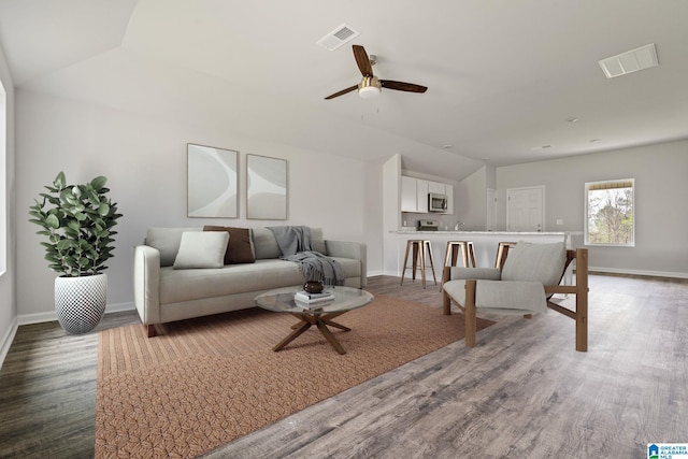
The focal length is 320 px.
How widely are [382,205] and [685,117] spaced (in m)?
4.80

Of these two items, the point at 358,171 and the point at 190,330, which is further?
the point at 358,171

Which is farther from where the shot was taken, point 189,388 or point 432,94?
point 432,94

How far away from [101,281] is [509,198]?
8638 millimetres

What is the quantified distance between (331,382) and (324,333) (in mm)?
548

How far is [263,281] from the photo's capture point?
132 inches

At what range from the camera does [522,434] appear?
1.39 meters

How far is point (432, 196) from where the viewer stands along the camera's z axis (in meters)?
7.32

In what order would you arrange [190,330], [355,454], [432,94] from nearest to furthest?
[355,454] < [190,330] < [432,94]

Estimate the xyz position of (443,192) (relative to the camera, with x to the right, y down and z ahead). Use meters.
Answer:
(2.42, -0.89, 7.76)

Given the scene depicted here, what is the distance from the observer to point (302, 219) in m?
5.22

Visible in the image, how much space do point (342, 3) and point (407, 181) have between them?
4.65 m

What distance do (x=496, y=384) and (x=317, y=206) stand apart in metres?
4.03

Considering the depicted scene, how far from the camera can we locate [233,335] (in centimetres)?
273

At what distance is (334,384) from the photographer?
6.03ft

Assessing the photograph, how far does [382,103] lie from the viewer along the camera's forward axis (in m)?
4.31

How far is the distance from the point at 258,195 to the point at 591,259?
291 inches

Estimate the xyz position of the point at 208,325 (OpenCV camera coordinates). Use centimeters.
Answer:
(-131, 92, 306)

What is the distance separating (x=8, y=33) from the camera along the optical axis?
7.33 ft

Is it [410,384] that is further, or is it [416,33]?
[416,33]

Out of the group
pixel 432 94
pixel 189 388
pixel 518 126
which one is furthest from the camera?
pixel 518 126

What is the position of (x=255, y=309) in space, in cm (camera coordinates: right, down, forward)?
(-103, 92, 369)

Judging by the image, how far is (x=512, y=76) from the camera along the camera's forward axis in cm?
348
